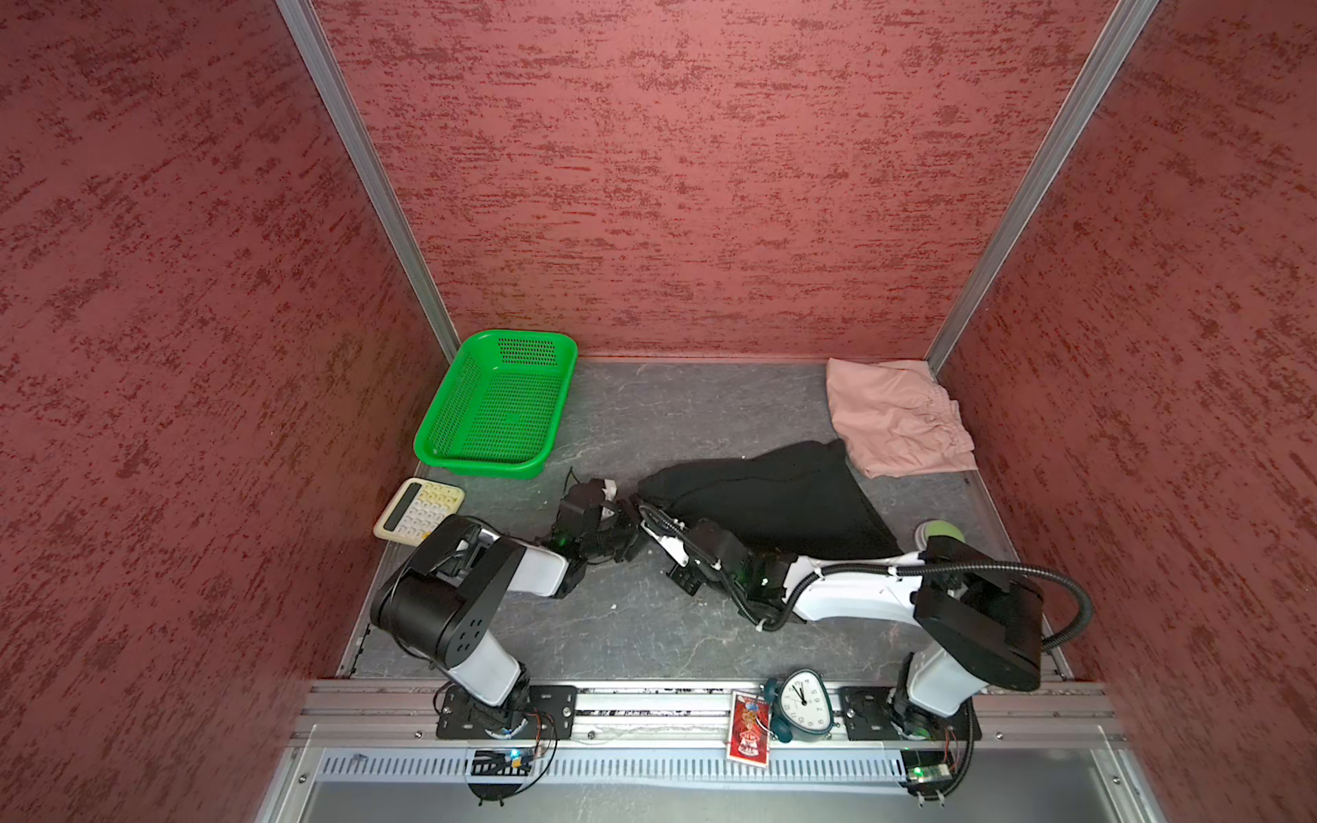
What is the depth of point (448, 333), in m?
1.18
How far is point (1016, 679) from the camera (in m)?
0.45
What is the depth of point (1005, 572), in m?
0.48
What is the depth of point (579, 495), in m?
0.75
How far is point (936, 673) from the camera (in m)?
0.57
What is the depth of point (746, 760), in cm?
70.1
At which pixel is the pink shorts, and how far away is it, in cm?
(890, 417), 108.7 cm
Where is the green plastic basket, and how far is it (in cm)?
(499, 407), 113.6 cm
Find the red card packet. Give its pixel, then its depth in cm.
(749, 717), 73.3 cm
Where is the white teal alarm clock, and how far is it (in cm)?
(800, 706), 73.0 cm
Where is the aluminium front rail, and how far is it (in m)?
(700, 752), 0.726 m
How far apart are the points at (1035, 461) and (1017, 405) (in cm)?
11.5
